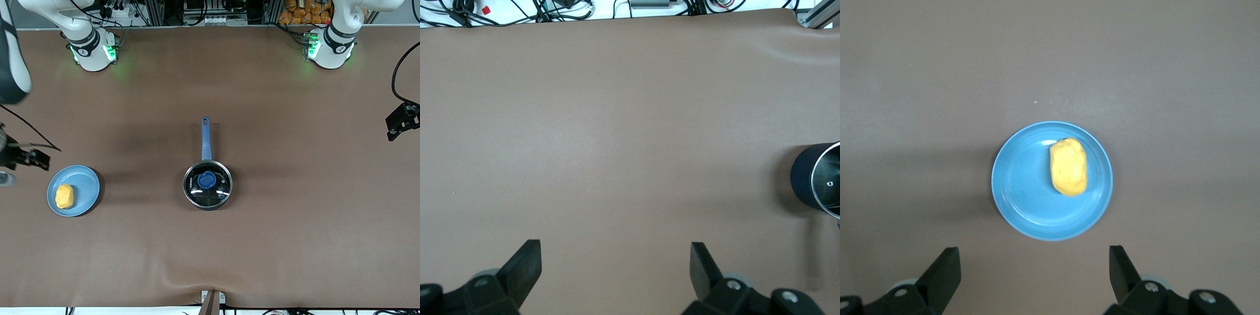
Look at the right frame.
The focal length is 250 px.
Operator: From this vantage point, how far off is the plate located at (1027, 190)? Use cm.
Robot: Depth: 43.0 centimetres.
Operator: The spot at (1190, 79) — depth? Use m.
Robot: About 0.426 metres.
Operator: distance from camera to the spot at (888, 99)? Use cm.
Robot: I'd estimate 41.2 centimetres.
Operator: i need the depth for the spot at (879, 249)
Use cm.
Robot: Its depth is about 43.7 centimetres.
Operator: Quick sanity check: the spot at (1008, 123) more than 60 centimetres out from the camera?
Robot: Nope
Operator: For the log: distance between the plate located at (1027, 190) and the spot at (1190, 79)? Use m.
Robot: ~0.333 metres
